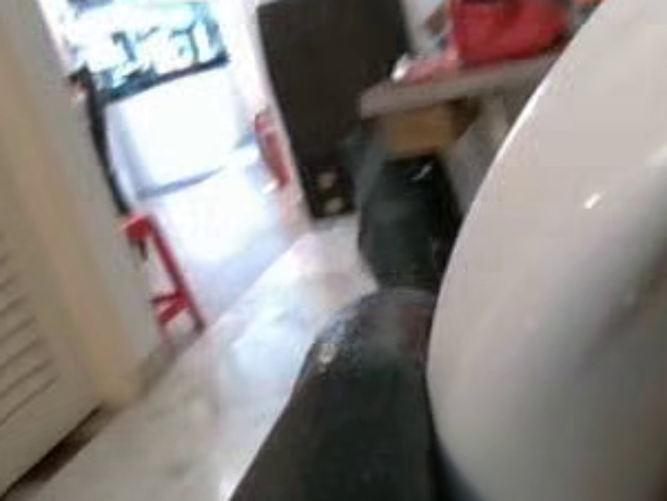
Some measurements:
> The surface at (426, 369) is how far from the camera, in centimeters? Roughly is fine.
Close to 7cm.
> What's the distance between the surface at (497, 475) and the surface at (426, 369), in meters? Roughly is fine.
Close to 0.01m.
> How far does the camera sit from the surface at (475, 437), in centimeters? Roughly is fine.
6cm, roughly.
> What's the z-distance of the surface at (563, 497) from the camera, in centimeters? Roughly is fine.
Around 6cm.
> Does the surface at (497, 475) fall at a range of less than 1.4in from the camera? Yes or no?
No.
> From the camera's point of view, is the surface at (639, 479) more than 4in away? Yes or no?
No.
